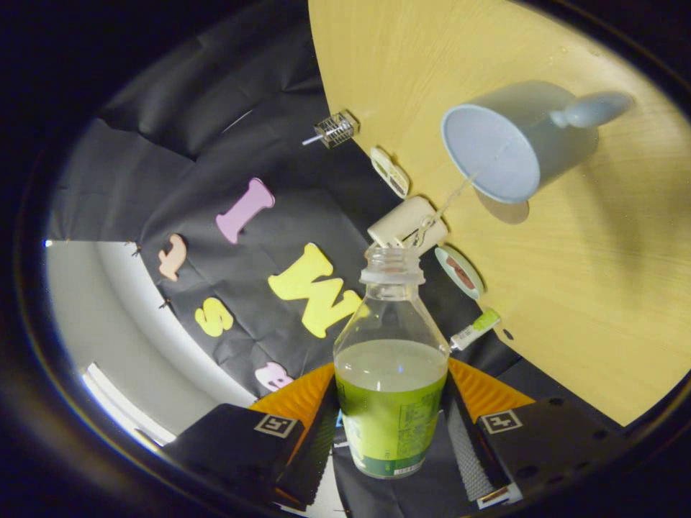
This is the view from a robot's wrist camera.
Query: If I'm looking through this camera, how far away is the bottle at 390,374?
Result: around 0.086m
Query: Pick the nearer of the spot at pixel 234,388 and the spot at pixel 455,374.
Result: the spot at pixel 455,374
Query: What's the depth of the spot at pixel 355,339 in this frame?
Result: around 0.101m
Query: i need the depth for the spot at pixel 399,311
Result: around 0.099m
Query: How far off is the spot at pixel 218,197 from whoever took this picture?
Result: around 0.838m
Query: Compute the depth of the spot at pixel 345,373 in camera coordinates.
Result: around 0.097m
